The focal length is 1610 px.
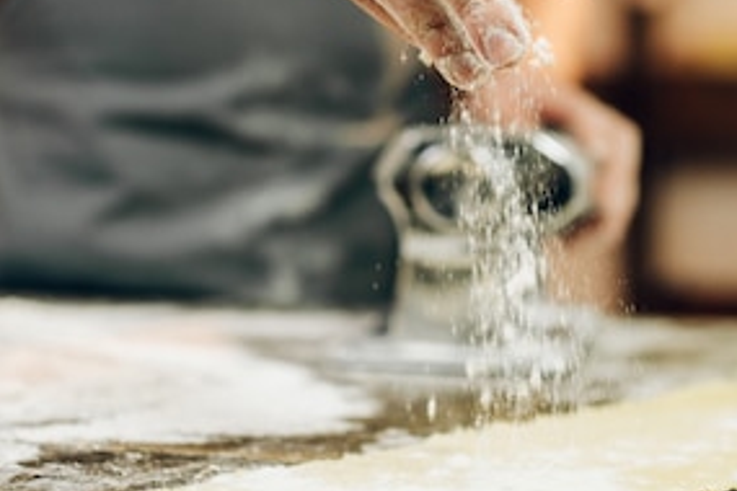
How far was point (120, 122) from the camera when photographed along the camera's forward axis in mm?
1556

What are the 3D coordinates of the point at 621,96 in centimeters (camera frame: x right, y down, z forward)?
(63, -37, 398)

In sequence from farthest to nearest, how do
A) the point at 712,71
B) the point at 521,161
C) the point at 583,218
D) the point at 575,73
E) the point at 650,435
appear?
the point at 712,71 → the point at 575,73 → the point at 583,218 → the point at 521,161 → the point at 650,435

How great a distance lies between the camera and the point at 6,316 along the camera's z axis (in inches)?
51.7

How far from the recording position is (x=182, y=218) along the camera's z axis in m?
1.53

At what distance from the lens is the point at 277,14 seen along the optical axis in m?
1.57

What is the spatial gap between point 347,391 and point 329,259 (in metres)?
0.56

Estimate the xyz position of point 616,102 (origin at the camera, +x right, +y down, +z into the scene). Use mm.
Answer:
(616, -356, 3971)

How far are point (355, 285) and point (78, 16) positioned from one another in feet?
1.24

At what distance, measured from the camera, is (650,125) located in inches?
157

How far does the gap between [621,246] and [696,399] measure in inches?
120

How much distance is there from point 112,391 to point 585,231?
0.51 meters

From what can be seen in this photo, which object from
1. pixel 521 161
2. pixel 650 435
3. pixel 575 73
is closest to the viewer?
pixel 650 435

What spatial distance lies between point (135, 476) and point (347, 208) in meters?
0.82

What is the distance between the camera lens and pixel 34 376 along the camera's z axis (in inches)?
41.7

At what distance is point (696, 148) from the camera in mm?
3959

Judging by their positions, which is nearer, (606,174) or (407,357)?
(407,357)

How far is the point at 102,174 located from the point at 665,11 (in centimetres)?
283

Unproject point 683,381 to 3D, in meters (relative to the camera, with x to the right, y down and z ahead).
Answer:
(0.21, 0.09, 1.08)

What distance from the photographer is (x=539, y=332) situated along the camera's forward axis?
1.11 m

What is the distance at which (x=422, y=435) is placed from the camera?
900 millimetres

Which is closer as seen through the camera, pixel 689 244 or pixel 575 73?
pixel 575 73

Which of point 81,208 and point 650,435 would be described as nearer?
point 650,435
